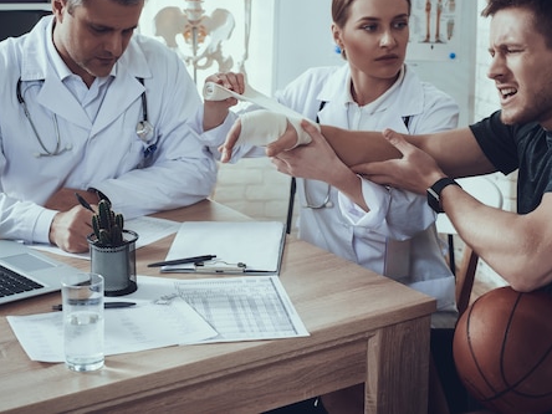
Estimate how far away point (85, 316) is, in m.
1.575
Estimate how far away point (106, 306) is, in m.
1.817
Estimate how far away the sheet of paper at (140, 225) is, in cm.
230.3
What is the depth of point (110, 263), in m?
1.871
